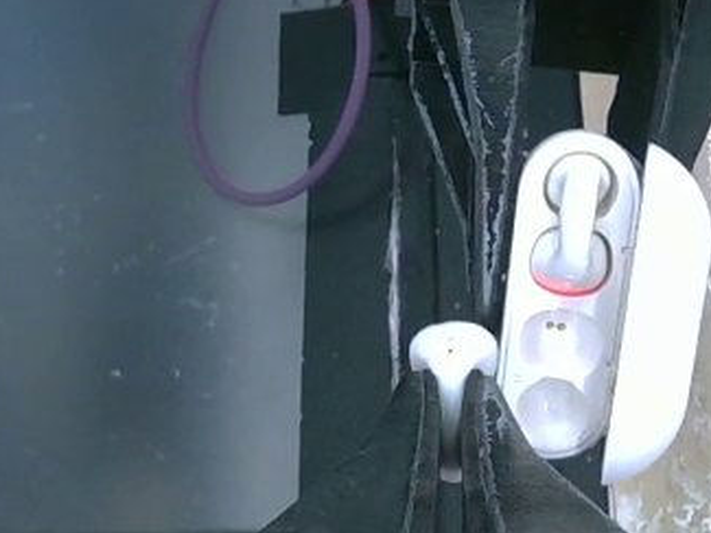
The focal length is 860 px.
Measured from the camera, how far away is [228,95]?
1.648 ft

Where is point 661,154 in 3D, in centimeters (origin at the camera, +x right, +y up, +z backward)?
(5.7, 2.1, -15.6)

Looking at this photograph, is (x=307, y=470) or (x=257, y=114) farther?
(x=257, y=114)

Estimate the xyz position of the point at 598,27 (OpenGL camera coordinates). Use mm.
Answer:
(58, 57, -201)

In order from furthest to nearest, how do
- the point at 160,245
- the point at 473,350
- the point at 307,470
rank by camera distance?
the point at 160,245 → the point at 307,470 → the point at 473,350

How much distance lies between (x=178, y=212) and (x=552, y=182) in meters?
0.349

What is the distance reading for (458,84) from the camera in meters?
0.182

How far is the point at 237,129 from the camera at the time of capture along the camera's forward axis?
49.4 cm

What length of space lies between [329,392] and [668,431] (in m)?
0.291

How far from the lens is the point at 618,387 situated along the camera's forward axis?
15.0cm

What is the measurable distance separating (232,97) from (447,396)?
397 mm

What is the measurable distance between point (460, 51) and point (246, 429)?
307mm

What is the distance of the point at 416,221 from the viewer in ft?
1.474

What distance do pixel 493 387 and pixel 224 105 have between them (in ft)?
1.303

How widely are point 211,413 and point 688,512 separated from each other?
0.237 meters

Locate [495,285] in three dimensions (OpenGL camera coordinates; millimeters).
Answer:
(28, -4, -172)

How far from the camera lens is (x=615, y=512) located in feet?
1.266

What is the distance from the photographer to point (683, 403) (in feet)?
0.494

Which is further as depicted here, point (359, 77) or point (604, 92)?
point (604, 92)

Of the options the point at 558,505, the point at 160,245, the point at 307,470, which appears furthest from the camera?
the point at 160,245

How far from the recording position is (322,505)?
8.7 cm

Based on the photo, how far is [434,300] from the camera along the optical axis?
43.4cm
